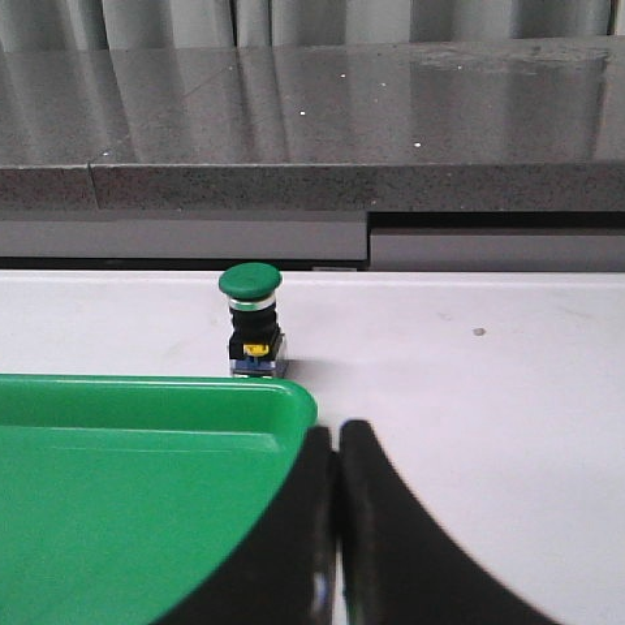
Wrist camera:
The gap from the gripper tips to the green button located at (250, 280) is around 28 cm.
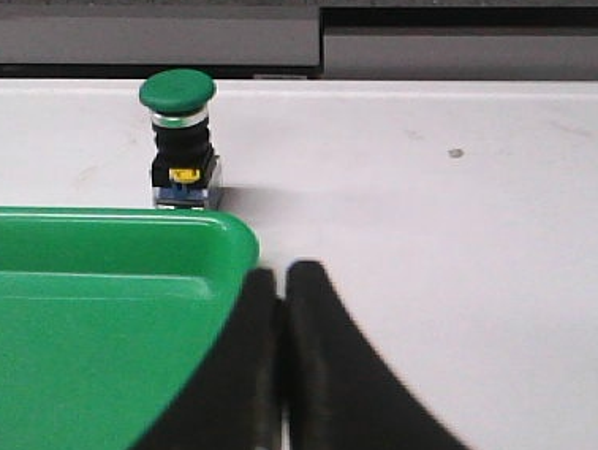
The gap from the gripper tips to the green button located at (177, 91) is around 28 cm.
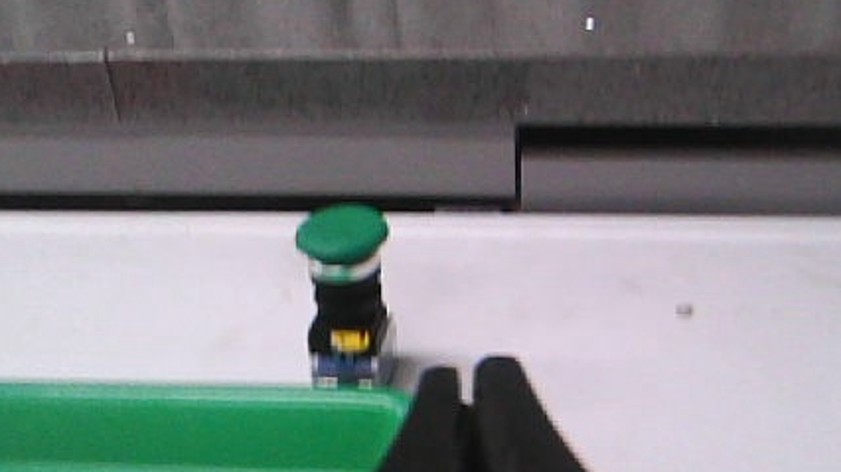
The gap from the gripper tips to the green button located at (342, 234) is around 28 cm.
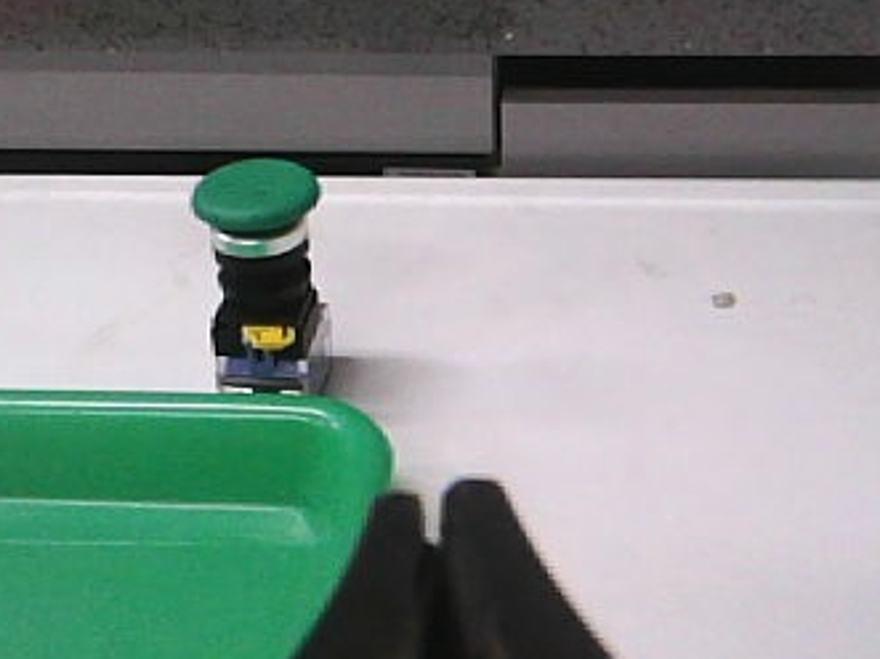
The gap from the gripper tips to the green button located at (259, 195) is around 28 cm.
